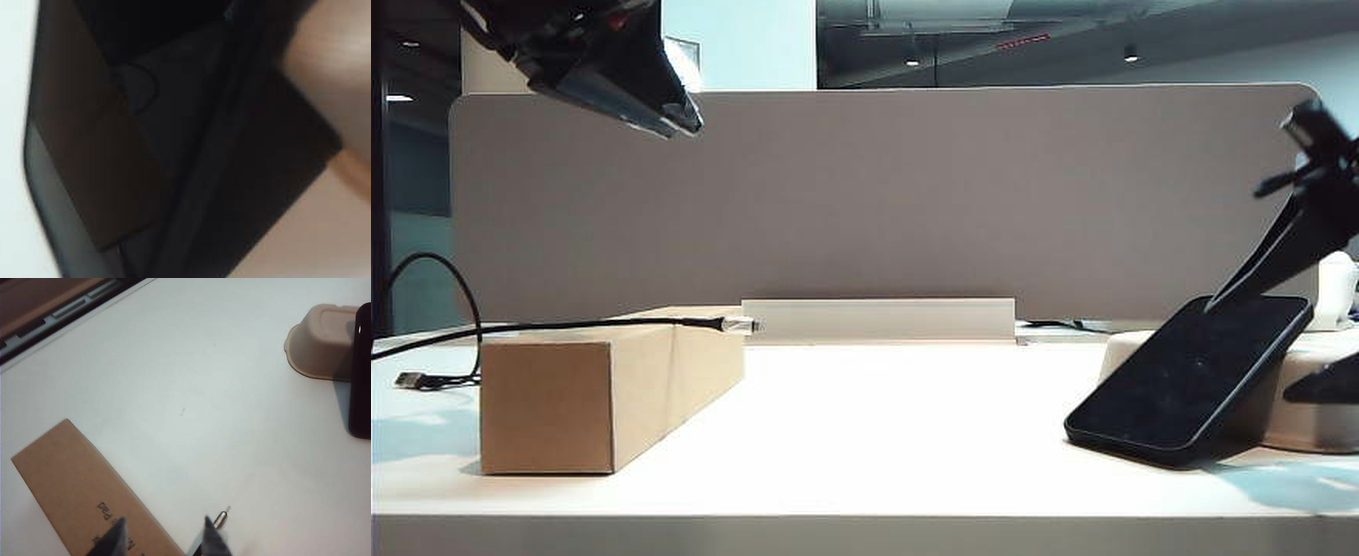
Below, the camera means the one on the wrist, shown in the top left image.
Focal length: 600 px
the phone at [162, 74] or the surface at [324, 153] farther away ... surface at [324, 153]
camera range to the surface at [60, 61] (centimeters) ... 14.1
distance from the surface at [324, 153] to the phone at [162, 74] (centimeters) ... 4.7
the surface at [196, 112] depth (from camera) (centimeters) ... 10.9
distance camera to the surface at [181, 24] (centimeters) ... 10.7
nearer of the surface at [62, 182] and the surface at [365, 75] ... surface at [365, 75]
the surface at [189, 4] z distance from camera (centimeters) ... 10.5
